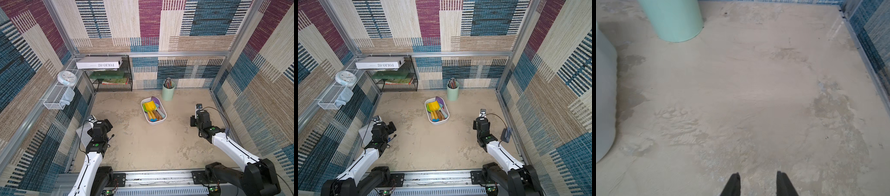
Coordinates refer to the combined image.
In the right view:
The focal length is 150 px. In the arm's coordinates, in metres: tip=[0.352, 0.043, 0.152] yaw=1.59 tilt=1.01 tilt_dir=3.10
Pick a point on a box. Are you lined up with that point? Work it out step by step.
Box: at (598, 106)
Where the gripper would land if it went straight down: (749, 188)
Error right in the picture ≈ -0.209 m
Error up in the picture ≈ 0.086 m
Picture right, in the arm's axes = (cos(yaw), sin(yaw)) = (cos(1.59), sin(1.59)) = (-0.019, 1.000)
Picture up, in the arm's axes = (-sin(yaw), cos(yaw)) = (-1.000, -0.019)
Move = error right × picture right + error up × picture up = -0.209 × (-0.019, 1.000) + 0.086 × (-1.000, -0.019) = (-0.082, -0.211) m
Target = tip + move = (0.352, 0.043) + (-0.082, -0.211) = (0.270, -0.168) m
Length of the move = √((-0.082)² + (-0.211)²) = 0.226 m
Lined up (within 0.02 m)? 0.226 ≥ 0.02, so no
